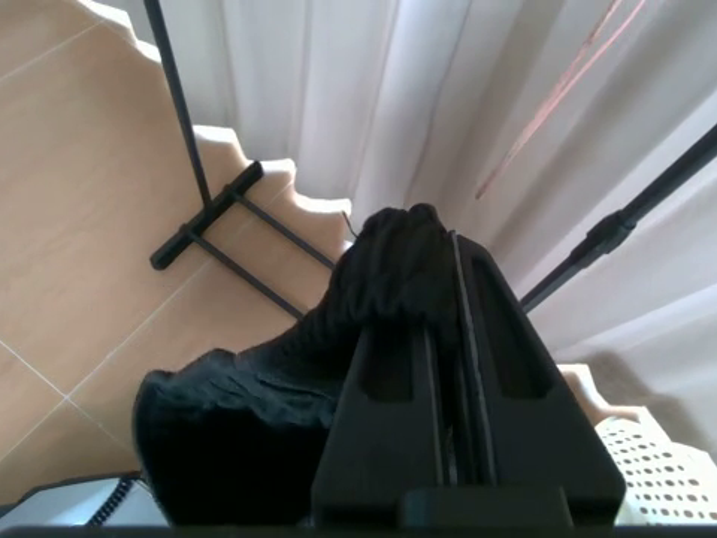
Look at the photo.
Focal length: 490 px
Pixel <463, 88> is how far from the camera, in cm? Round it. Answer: 83 cm
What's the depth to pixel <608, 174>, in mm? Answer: 721 mm
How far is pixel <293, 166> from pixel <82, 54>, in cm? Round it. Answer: 76 cm
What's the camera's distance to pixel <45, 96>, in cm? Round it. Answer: 147 cm
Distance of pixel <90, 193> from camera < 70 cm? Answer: no
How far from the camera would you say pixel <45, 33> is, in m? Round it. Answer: 1.57 m
